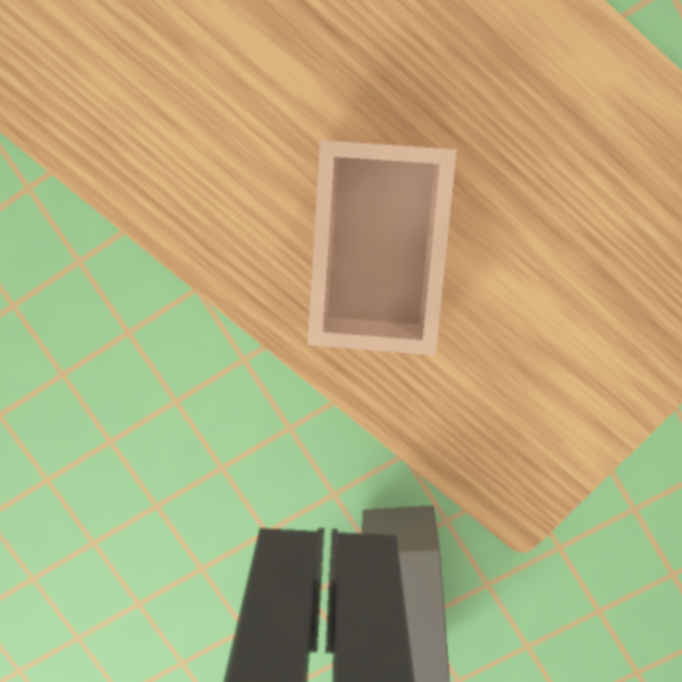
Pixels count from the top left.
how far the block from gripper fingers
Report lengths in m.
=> Roughly 0.318 meters
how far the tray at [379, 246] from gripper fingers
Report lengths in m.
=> Roughly 0.322 meters
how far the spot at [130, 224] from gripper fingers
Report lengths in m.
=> Roughly 0.352 meters
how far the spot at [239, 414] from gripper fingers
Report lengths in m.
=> Roughly 0.347 meters
